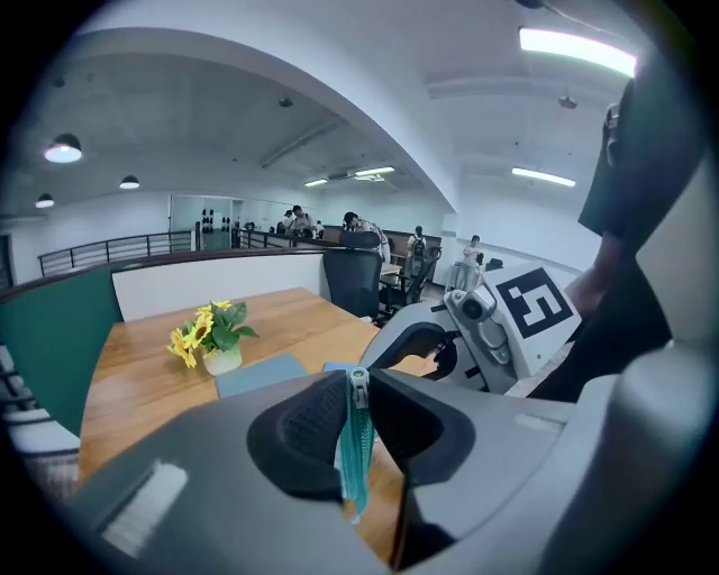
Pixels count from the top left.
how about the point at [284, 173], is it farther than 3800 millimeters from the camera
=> Yes.
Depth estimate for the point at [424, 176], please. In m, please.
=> Its depth is about 2.244 meters.
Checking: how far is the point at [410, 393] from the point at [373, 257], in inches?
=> 51.7 inches or so.
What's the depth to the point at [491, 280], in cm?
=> Depth: 12.8 centimeters.
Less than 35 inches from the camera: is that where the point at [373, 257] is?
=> No.
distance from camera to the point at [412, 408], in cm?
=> 6.7 centimeters.
